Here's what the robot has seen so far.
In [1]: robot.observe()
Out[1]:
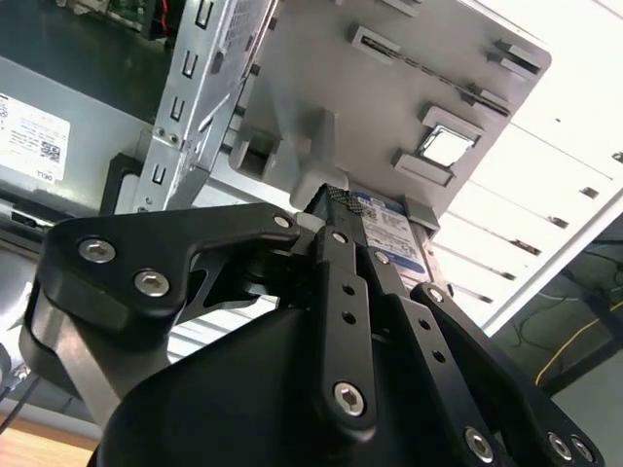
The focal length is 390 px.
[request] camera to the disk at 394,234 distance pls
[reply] It's about 320 mm away.
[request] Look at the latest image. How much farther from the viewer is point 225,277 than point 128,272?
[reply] About 34 mm further away.
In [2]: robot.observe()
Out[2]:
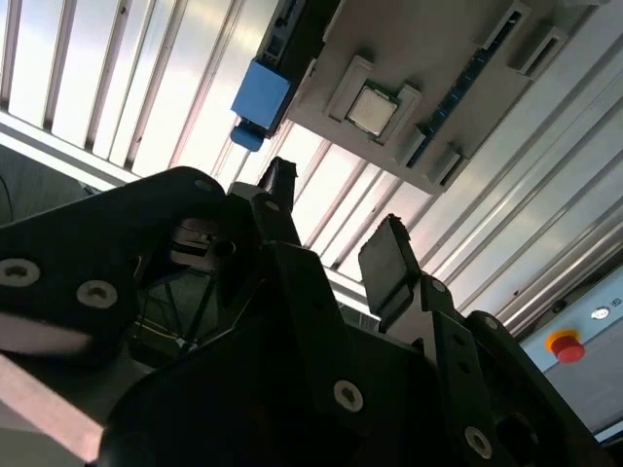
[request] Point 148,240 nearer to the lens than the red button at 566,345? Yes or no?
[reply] yes
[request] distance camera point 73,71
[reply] 337 mm, roughly.
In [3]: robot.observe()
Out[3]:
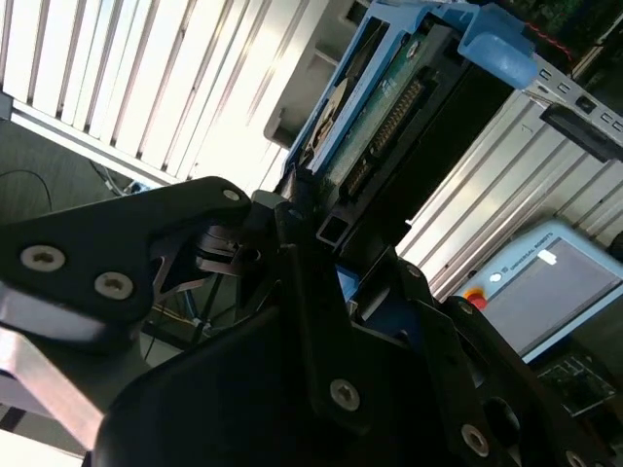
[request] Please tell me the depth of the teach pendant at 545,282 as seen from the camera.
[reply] About 617 mm from the camera.
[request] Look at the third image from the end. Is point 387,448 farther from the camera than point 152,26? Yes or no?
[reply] no
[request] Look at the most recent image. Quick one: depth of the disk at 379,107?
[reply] The disk at 379,107 sits about 123 mm away.
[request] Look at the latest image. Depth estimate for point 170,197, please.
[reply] 96 mm from the camera.
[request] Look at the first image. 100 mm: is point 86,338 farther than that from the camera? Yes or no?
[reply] no
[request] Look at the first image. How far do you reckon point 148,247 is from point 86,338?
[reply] I get 21 mm.
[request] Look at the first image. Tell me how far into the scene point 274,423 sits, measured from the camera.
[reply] Close to 62 mm.
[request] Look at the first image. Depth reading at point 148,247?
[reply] 80 mm from the camera.
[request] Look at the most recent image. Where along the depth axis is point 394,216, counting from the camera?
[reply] 122 mm, roughly.
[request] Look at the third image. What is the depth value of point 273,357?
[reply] I'd say 74 mm.
